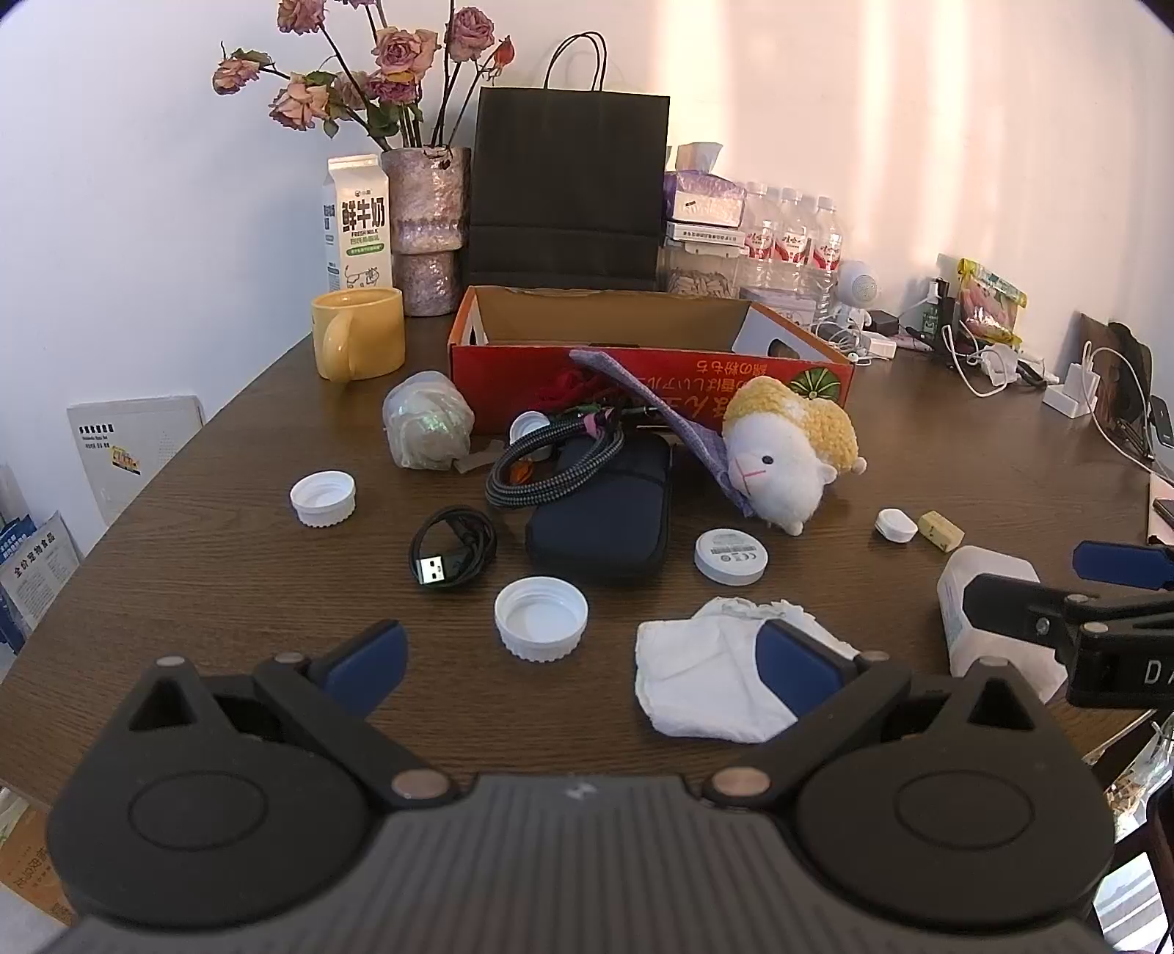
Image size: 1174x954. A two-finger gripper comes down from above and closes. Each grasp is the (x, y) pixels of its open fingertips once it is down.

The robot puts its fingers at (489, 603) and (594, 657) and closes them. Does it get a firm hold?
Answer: Yes

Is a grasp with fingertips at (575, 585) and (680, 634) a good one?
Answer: No

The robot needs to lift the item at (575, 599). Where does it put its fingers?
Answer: [[473, 627], [608, 630]]

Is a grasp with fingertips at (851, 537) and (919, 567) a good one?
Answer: No

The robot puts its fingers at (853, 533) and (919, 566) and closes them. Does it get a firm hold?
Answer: No

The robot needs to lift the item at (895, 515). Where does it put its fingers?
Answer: [[861, 519], [925, 548]]

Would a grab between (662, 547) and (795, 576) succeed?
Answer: No

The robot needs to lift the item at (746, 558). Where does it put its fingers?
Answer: [[684, 547], [773, 580]]

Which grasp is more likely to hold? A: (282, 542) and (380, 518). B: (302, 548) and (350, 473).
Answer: B

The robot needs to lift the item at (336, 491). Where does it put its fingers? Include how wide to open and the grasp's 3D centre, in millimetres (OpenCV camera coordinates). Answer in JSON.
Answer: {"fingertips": [[280, 518], [372, 496]], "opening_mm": 62, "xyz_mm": [-160, 11, 315]}

